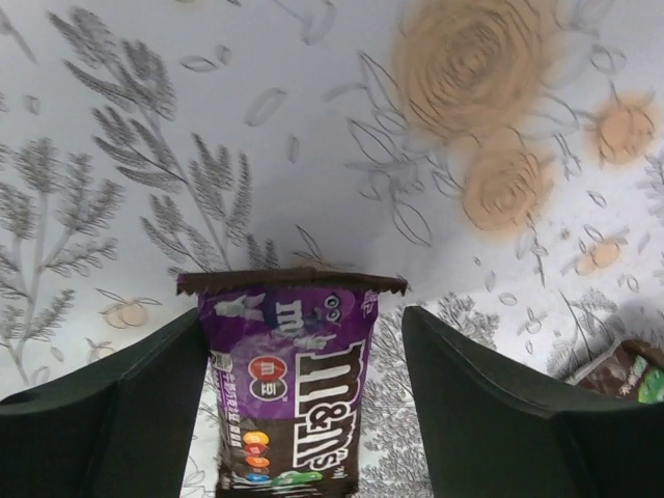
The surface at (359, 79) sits 117 mm from the camera.
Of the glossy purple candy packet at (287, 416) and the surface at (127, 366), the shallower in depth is the surface at (127, 366).
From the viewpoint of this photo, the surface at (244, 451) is 158 mm away.
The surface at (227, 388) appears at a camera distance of 140 mm.
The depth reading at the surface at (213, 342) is 130 mm.
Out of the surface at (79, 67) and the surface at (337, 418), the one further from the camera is the surface at (337, 418).
